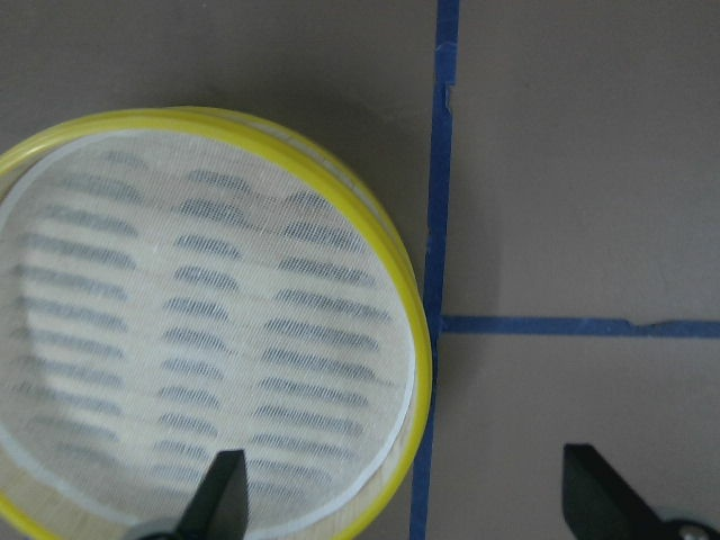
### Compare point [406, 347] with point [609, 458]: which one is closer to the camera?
point [406, 347]

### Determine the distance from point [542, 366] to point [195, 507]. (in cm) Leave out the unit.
21

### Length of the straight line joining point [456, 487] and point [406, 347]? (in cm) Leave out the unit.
11

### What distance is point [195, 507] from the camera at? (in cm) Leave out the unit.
12

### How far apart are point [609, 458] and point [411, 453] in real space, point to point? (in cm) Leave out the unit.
13

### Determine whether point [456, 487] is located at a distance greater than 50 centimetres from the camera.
nope

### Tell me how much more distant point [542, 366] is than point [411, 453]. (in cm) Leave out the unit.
4

